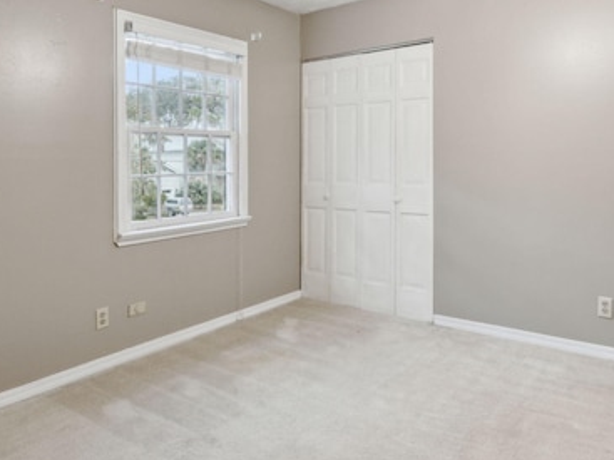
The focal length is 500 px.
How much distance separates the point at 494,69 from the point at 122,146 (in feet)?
8.52

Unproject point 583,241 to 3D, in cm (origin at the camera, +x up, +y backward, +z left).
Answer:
(-7, -322, -182)

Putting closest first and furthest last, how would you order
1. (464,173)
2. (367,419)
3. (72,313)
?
(367,419) < (72,313) < (464,173)

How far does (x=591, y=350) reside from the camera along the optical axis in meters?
3.25

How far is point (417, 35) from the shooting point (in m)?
3.77

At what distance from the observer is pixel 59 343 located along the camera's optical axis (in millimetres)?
3081

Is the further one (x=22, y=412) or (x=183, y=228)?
(x=183, y=228)

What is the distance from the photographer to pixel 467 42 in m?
3.54

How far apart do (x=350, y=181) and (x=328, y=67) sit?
3.40 ft

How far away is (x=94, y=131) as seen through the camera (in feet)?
10.2

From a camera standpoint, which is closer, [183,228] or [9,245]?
[9,245]

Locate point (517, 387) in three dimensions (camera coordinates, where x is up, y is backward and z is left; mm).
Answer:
(-872, -2854, -1191)

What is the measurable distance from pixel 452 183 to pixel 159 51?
2303mm

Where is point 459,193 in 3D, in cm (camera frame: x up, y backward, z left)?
(29, -373, -116)

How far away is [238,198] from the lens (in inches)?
162

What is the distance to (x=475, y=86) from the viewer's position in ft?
11.6

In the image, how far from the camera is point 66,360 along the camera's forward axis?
10.2ft

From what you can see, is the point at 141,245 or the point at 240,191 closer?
the point at 141,245

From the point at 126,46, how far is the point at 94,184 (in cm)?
91

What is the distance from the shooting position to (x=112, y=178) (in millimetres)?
3235

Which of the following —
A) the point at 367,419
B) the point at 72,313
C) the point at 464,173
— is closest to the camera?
the point at 367,419

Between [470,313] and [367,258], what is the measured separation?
38.5 inches

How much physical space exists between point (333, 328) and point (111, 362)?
155cm
